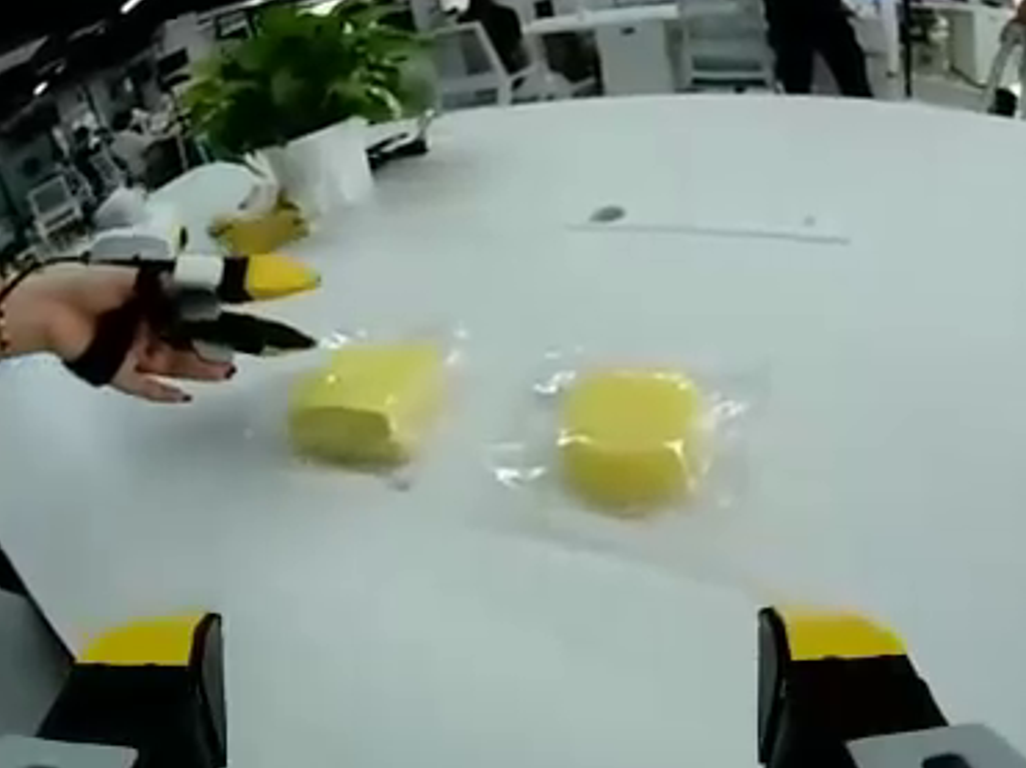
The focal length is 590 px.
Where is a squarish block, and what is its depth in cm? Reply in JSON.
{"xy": [369, 399], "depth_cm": 36.1}
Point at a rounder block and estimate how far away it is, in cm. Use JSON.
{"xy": [631, 435], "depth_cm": 29.0}
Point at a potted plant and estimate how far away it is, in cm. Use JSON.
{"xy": [308, 98], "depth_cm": 71.0}
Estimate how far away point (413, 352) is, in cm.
39.7
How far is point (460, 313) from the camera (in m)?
0.50
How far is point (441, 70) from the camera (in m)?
2.80
